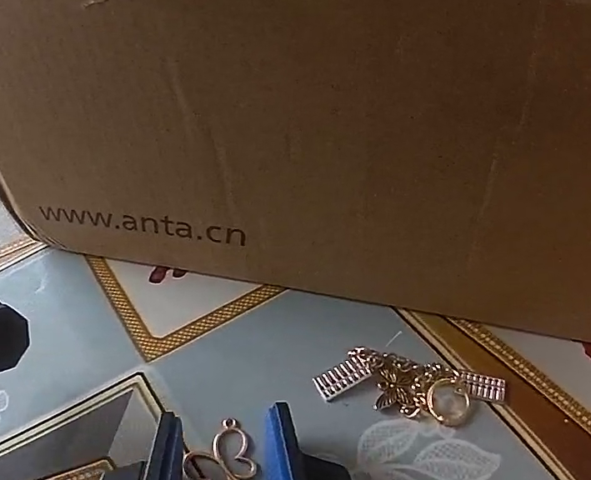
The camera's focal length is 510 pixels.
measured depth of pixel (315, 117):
0.113 metres
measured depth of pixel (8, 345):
0.125 metres
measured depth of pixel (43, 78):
0.121 metres
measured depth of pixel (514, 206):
0.116 metres
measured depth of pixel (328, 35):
0.098 metres
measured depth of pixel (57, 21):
0.106 metres
